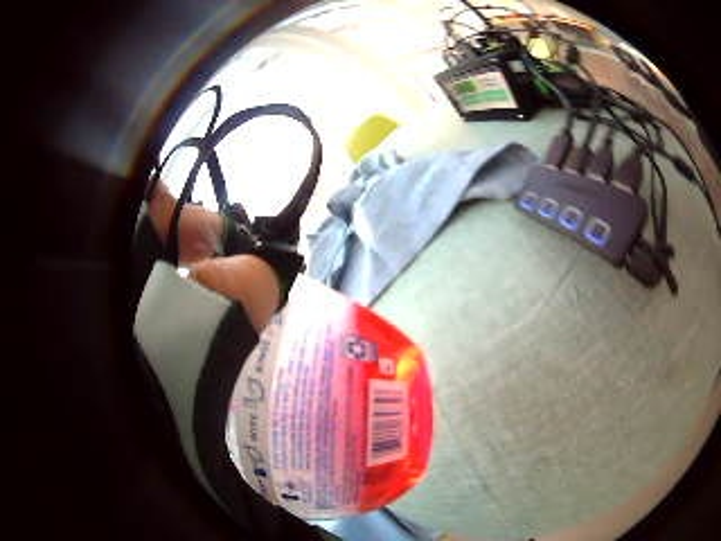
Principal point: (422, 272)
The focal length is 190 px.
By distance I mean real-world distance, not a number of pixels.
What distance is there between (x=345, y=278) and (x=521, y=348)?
0.25 m

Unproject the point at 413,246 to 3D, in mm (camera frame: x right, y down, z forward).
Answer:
(-10, -28, 198)

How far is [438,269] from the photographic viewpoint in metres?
0.17

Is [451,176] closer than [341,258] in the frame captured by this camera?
Yes

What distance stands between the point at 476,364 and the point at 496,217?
122 mm

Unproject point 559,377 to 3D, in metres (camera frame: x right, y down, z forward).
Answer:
(0.087, 0.066, 0.083)

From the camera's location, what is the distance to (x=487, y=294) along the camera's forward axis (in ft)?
0.44

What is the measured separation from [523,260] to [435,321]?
3.43 inches

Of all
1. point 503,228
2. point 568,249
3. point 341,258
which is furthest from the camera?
point 341,258

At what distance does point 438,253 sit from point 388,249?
0.202 ft

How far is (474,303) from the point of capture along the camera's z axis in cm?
14.0

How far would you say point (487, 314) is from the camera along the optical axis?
0.13 m

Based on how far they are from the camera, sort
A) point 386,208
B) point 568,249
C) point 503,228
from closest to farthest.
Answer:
point 568,249
point 503,228
point 386,208

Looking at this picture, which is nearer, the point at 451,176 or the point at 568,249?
the point at 568,249

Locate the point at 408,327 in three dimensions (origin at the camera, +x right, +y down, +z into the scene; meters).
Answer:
(-0.013, 0.052, 0.171)

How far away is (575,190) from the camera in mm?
86

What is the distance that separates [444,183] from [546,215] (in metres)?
0.10

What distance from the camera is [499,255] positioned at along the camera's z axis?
0.455ft

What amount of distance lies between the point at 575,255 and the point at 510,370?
0.09 metres

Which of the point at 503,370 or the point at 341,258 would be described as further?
the point at 341,258

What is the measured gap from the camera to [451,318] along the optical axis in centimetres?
14.7

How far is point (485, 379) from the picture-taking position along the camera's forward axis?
112mm

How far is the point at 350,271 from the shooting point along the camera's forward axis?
0.883 ft
